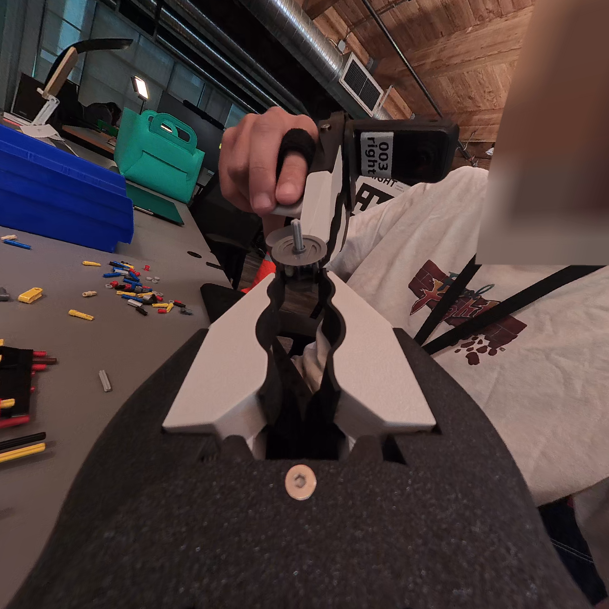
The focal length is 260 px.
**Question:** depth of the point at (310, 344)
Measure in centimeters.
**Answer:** 48.4 centimeters or so.

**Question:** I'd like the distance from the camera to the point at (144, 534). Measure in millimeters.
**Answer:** Approximately 43 millimeters.

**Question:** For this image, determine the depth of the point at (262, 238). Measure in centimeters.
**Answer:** 440.7 centimeters or so.

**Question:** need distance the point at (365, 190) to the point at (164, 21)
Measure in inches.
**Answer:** My estimate is 246.7 inches.

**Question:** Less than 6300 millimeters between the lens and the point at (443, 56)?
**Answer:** Yes.

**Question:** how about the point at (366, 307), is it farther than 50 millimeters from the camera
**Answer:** Yes.

